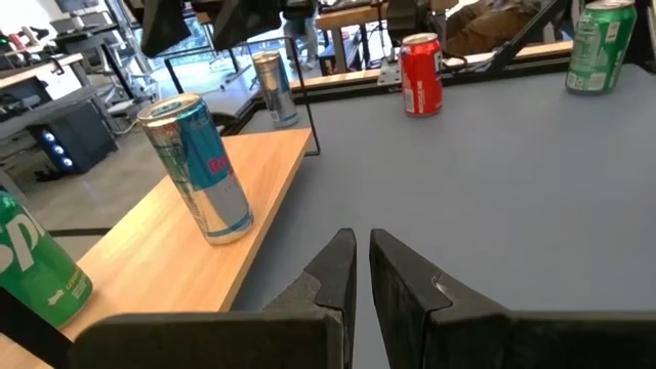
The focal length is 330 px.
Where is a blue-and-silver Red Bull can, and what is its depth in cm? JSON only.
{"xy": [176, 121], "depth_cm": 25.7}
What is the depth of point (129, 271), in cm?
31.5
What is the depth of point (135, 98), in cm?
366.6
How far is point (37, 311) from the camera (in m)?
0.252
